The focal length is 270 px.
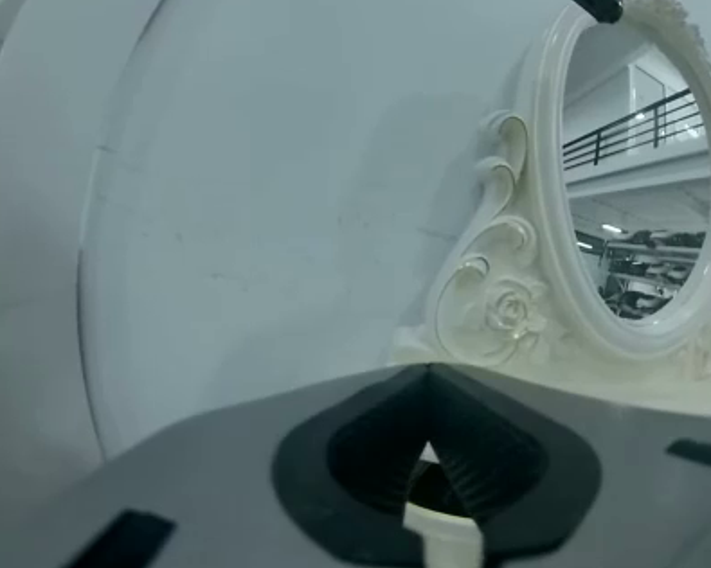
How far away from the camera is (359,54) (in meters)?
0.301

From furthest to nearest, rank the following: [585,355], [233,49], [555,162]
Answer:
[233,49] > [585,355] > [555,162]

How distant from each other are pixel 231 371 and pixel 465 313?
0.352m

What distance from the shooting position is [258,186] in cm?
35.9

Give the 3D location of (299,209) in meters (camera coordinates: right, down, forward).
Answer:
(-0.076, -0.097, 0.355)

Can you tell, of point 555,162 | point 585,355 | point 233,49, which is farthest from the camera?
point 233,49

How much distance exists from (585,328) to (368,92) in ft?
1.405

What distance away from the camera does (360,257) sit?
0.354 metres

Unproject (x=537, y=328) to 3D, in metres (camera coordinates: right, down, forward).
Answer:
(0.216, 0.062, 0.284)

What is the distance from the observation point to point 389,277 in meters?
0.353

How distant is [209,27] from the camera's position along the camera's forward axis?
327 millimetres

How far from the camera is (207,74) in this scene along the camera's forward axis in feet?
1.123

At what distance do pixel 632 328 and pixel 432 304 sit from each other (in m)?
0.298

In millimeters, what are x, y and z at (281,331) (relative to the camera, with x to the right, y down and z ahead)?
(-103, 67, 391)

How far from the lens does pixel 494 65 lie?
0.884 ft

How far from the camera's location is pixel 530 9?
227 mm

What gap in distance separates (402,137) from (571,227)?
0.799ft

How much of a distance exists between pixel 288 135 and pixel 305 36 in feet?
0.532

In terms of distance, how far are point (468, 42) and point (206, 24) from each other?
447 millimetres

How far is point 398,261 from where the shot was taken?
347mm

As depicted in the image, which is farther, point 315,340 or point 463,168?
point 315,340

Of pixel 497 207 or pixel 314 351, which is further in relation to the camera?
pixel 314 351

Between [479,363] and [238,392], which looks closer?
[479,363]
